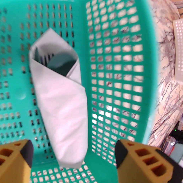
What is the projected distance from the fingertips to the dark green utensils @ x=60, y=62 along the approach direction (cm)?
8.5 cm.
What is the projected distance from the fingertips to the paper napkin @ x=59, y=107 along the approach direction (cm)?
5.9 cm.
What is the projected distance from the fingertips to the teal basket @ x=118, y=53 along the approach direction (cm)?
6.2 cm.
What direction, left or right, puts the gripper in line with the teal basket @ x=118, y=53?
Right.
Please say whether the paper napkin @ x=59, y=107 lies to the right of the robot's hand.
No.
